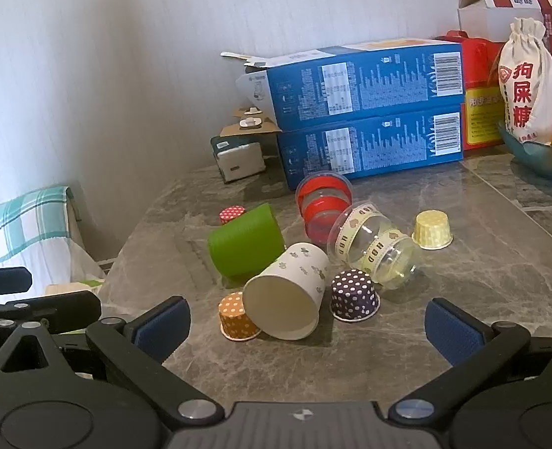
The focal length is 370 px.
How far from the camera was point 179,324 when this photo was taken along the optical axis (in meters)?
0.124

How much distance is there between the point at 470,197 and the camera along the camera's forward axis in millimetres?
465

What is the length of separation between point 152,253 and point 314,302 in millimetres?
322

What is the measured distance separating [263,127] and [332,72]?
0.484ft

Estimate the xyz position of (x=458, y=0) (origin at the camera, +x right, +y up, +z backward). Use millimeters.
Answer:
(412, 520, -665)

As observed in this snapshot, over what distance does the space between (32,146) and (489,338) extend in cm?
103.7

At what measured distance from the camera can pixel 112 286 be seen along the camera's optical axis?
0.479 meters

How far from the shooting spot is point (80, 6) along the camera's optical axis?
0.657 metres

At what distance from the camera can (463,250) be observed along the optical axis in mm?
374

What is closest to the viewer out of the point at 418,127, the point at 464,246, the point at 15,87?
the point at 464,246

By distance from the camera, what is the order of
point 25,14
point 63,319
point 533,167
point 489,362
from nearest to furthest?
1. point 489,362
2. point 63,319
3. point 533,167
4. point 25,14

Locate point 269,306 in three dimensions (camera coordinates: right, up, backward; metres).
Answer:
(-0.006, -0.072, -0.321)

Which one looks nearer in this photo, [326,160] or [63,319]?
[63,319]

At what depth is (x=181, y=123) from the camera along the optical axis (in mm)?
804

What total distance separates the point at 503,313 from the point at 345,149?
1.200 ft

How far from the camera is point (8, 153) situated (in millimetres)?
812

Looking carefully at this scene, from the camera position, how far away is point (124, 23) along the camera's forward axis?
68.8cm

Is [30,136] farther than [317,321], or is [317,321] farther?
[30,136]

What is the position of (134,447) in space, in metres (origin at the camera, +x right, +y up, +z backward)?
(-0.022, -0.034, -0.046)

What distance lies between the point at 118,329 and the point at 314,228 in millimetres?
343

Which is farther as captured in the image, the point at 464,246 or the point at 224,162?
the point at 224,162

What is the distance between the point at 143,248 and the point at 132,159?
0.368 meters

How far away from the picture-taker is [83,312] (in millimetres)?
163
